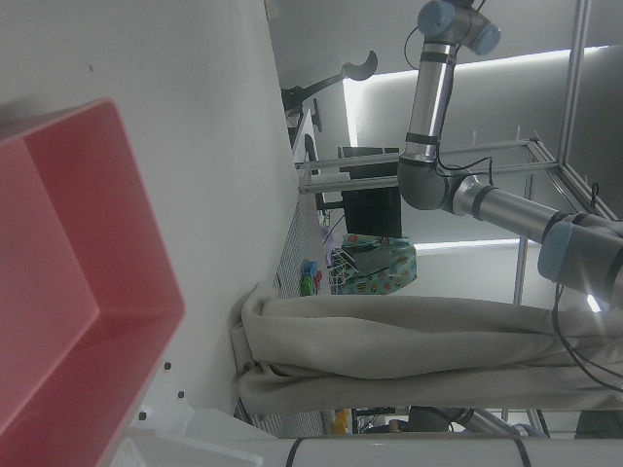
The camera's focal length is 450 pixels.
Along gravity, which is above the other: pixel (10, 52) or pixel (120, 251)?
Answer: pixel (120, 251)
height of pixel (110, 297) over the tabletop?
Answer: 21mm
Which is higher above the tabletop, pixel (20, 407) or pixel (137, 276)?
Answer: pixel (137, 276)
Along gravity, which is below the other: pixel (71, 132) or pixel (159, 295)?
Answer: pixel (71, 132)
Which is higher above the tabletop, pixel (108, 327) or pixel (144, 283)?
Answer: pixel (144, 283)
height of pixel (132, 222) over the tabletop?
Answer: 79mm
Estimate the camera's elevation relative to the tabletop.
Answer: 332mm
